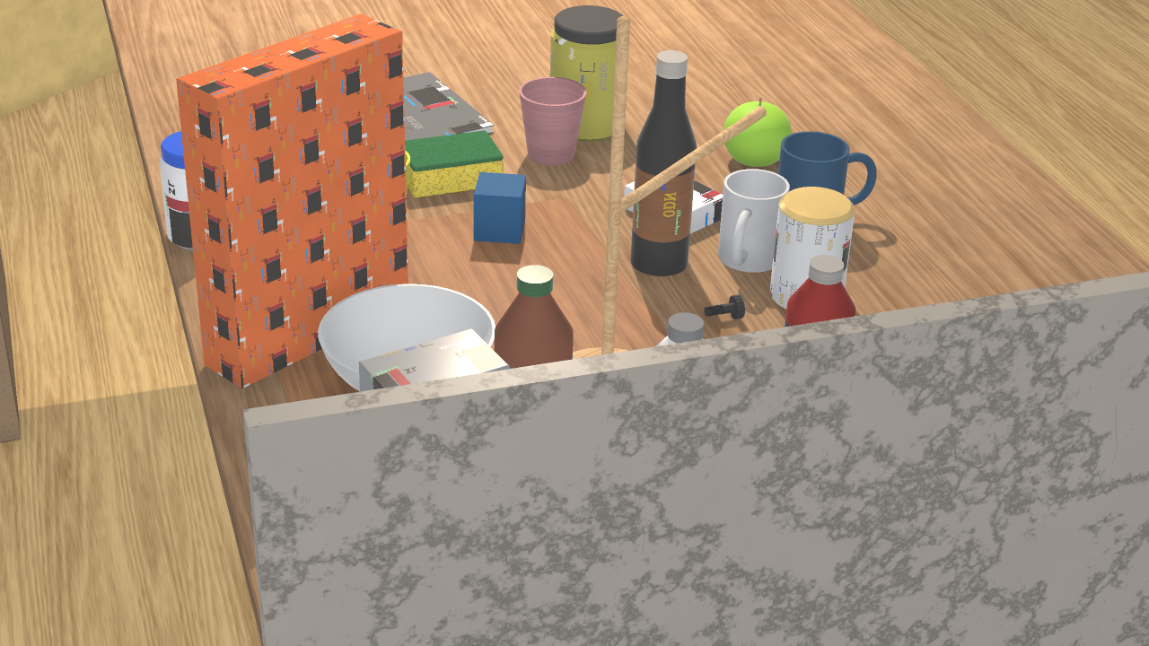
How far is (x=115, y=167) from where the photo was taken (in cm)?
395.4

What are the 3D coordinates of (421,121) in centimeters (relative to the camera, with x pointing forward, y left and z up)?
(208.8, 18.0, 23.7)

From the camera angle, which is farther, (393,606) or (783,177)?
(783,177)

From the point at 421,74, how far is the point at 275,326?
653 mm

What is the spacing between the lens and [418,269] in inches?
71.64

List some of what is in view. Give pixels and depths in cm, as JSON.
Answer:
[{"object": "mug", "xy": [749, 219], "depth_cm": 180.4}, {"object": "can", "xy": [809, 236], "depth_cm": 171.7}]

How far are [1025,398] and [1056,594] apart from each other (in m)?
0.218

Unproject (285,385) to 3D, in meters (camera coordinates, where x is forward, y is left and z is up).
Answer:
(1.637, 0.267, -0.058)

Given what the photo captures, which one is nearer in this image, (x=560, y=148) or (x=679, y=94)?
(x=679, y=94)

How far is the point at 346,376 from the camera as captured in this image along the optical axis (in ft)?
5.175

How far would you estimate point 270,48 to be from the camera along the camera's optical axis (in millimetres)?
1562

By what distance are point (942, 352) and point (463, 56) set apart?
1.136 m

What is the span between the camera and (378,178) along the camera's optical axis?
5.430 feet

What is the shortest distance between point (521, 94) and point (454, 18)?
423 mm

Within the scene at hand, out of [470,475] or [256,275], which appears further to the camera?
[256,275]

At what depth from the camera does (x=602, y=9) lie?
81.18 inches

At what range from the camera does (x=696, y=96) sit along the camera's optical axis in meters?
2.193

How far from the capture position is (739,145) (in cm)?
200.2
